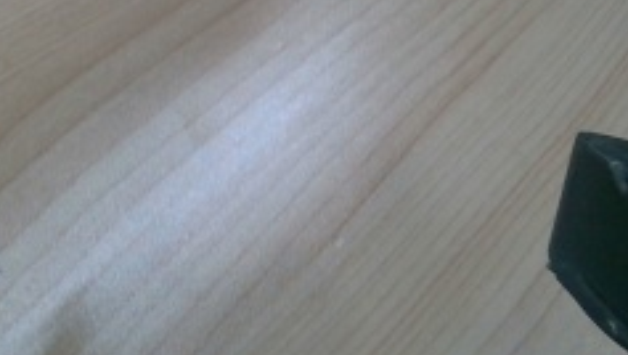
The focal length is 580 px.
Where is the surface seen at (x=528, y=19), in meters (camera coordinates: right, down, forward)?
(0.064, -0.048, 0.181)

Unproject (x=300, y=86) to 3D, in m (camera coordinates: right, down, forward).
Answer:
(-0.004, -0.024, 0.153)

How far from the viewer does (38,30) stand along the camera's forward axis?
0.14 m

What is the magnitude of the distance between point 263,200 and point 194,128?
0.03 meters

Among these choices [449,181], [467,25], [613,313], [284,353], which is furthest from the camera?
[467,25]

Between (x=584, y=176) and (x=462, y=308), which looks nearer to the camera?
(x=584, y=176)

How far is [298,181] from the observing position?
0.460 feet

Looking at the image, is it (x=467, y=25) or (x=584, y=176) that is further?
(x=467, y=25)

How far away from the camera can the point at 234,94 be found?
148 millimetres

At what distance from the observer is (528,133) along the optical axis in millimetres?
161

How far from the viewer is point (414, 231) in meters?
0.14

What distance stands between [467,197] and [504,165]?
0.01 m

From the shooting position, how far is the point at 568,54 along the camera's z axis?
0.583 feet

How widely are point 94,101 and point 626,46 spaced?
0.16m

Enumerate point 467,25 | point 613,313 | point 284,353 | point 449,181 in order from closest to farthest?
1. point 613,313
2. point 284,353
3. point 449,181
4. point 467,25

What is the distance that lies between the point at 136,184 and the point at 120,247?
16mm

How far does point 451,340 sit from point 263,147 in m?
0.06

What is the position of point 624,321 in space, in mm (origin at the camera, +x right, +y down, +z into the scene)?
(39, 18, 79)

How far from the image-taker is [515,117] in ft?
0.53

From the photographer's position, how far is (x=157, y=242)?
0.414ft

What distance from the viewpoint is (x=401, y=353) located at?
126mm

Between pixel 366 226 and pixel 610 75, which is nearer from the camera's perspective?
pixel 366 226

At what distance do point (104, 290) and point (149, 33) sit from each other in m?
0.07
